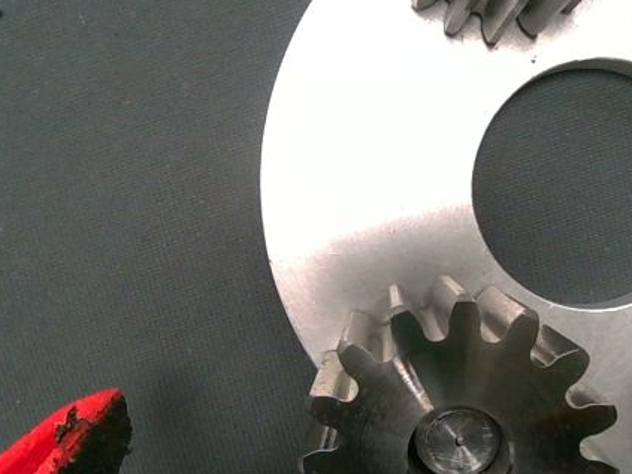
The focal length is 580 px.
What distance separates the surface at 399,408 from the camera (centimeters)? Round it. Roughly 9 centimeters from the viewpoint.
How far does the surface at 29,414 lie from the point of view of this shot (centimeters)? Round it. It's 13 centimeters away.
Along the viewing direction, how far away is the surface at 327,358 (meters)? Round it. It's 0.11 meters away.
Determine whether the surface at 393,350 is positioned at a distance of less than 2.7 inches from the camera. No.
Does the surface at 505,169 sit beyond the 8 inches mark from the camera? No.
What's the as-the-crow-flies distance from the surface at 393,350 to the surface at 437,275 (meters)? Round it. Looks like 0.03 meters.
